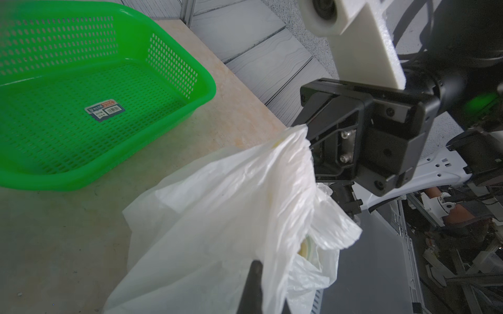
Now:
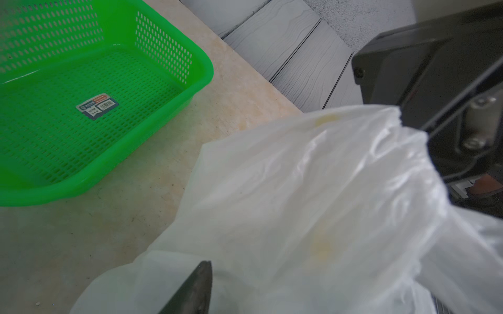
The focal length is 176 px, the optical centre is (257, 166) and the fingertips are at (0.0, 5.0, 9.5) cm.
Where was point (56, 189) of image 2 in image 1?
[53, 179]
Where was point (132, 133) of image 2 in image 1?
[135, 137]
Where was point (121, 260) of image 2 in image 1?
[110, 257]
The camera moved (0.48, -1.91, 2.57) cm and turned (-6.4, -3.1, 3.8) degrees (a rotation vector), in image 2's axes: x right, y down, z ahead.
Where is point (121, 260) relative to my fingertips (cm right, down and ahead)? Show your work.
Same point in image 1: (110, 257)
Lens distortion: small
Corrected for the turn = (110, 257) rotated by (6.4, 3.1, -3.8) degrees = (137, 239)
Parallax in y = 239 − 260 = -21 px
Pixels from centre = 239 − 166 = 73 px
Depth = (focal length × move down − pixels from centre × move ahead) ÷ parallax = (176 × (-1.91) − 73 × 2.57) ÷ (-21) = (-336.16 − 187.61) ÷ (-21) = -523.77 ÷ (-21) = 24.9 cm
Right of the camera ≈ -19.4 cm
Down from the camera ≈ 12.5 cm
From the fingertips = (right, down, depth) − fingertips = (-19.4, 12.5, 24.9) − (0.0, 5.0, 9.5) = (-19.4, 7.5, 15.4) cm
Between the fingers? no
